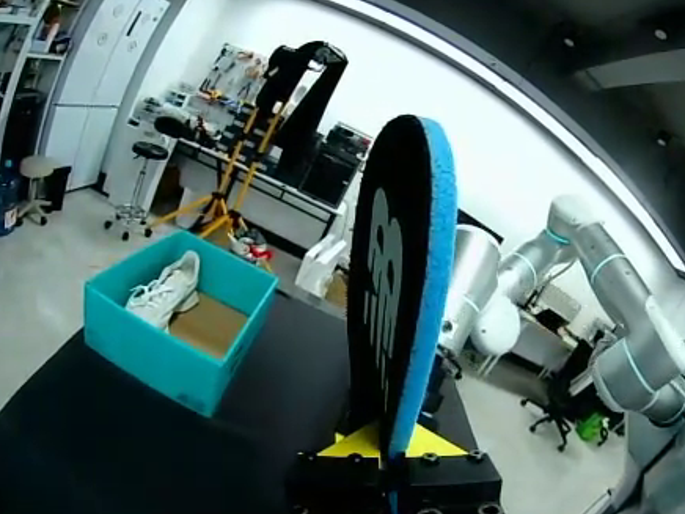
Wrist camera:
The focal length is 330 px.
Prompt: Point x=479, y=172 is how far from point x=313, y=382?
(A) 4.5 metres
(B) 1.9 metres
(C) 2.9 metres
(D) 6.8 metres
Response: C

Prompt: Of the two, point x=230, y=406 and point x=332, y=203, which is closest to the camera?
(A) point x=332, y=203
(B) point x=230, y=406
Response: B

Prompt: Depth-wise, which is further back, point x=313, y=382 or point x=567, y=79?
(A) point x=313, y=382
(B) point x=567, y=79
Response: B

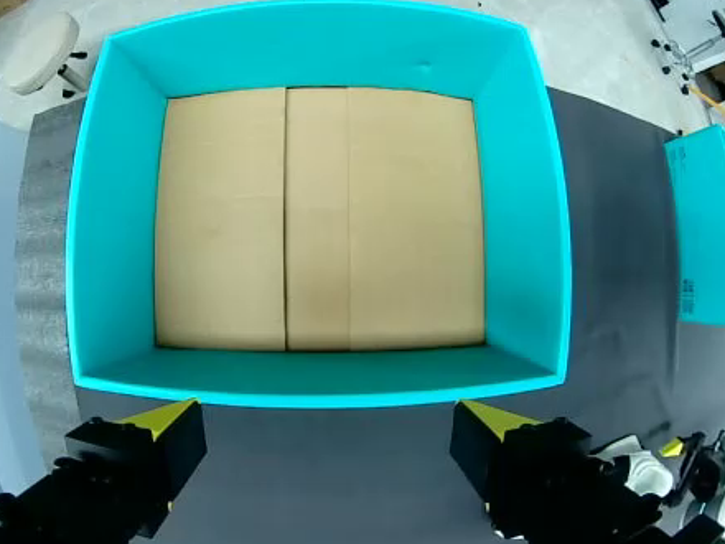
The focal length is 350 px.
Prompt: Point x=261, y=27 is how far from point x=201, y=398? A rough figure will do.
Response: 0.3 metres

Prompt: Of the two, point x=201, y=398 and point x=628, y=309, which is closest to the camera?
(A) point x=201, y=398
(B) point x=628, y=309
Response: A

Prompt: Depth-wise, which is further back, point x=449, y=312 or point x=261, y=27?
(A) point x=261, y=27
(B) point x=449, y=312
Response: B

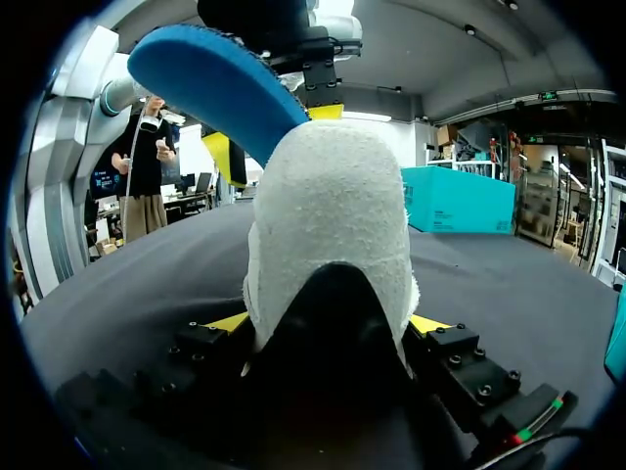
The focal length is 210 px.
Prompt: Point x=285, y=235 is how far from point x=234, y=206?
(A) 0.8 metres
(B) 2.6 metres
(C) 4.4 metres
(D) 1.5 metres
Response: A

Prompt: Of the two, point x=474, y=136 and point x=451, y=173, which is closest to the camera?
(A) point x=451, y=173
(B) point x=474, y=136
Response: A

Prompt: Depth-wise, which is further back, point x=234, y=206 or point x=364, y=225?
(A) point x=234, y=206
(B) point x=364, y=225
Response: A

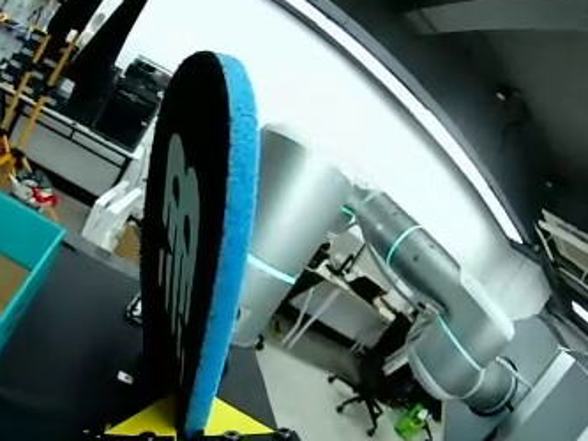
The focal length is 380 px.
Prompt: Point x=67, y=39 is how far from point x=309, y=71?
(A) 3.2 metres
(B) 8.1 metres
(C) 5.1 metres
(D) 2.0 metres
Response: D

Prompt: Of the two, point x=78, y=99 and point x=145, y=48, which is closest to the camera?
(A) point x=78, y=99
(B) point x=145, y=48
Response: A

Prompt: Depth-wise, which is further back, point x=67, y=39 or point x=309, y=71?
(A) point x=309, y=71
(B) point x=67, y=39
Response: A

